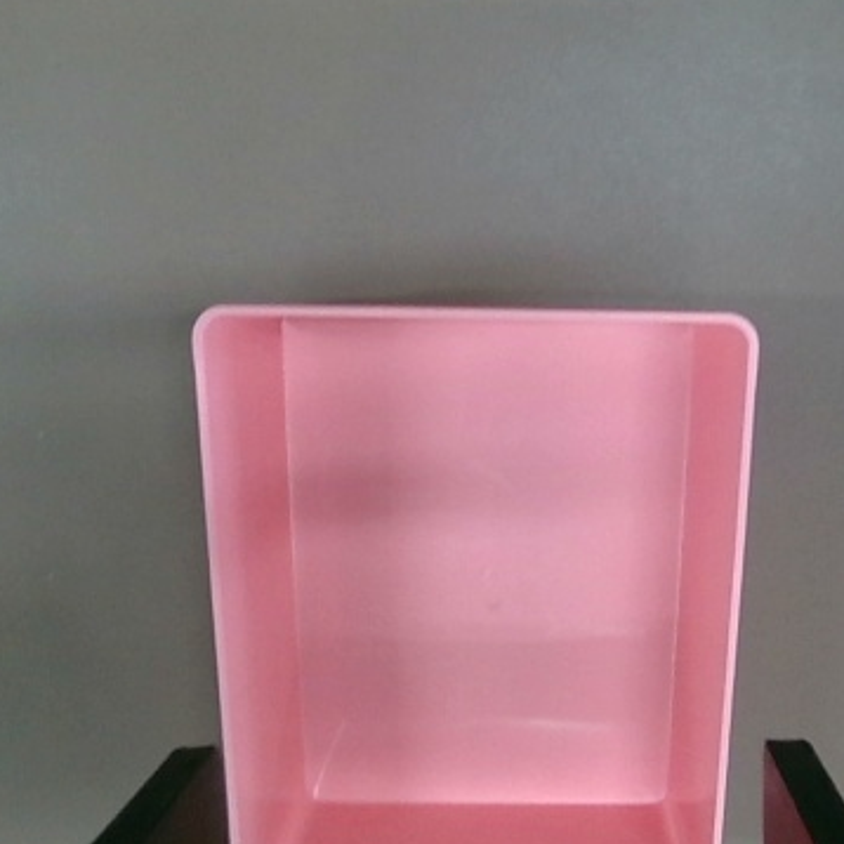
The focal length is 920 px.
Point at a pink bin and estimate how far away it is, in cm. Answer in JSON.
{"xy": [479, 343], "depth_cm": 48.6}
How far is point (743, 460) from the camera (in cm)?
41.2
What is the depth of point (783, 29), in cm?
44.8
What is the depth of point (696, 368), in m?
0.48
